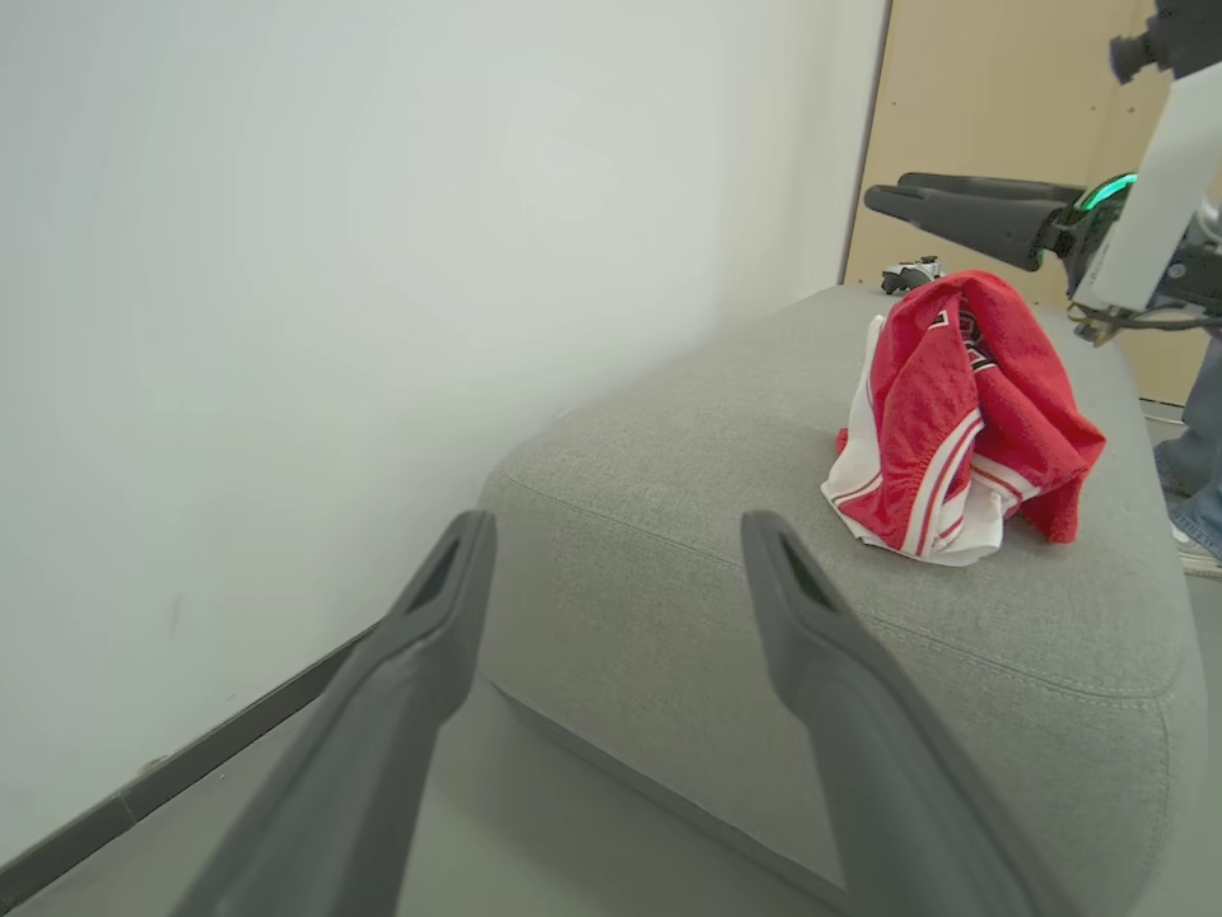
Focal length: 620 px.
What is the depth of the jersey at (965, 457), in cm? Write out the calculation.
Real size ~ 18.3 cm
Edge pixels: (934, 562), (1015, 294)
Apparent size = sqrt((1015 - 934)**2 + (562 - 294)**2) = 280 px
Distance = focal length * real size / apparent size = 620 * 18.3 / 280 = 40.5 cm
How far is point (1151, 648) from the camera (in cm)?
37.8
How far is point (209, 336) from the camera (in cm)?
56.8
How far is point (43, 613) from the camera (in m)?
0.513
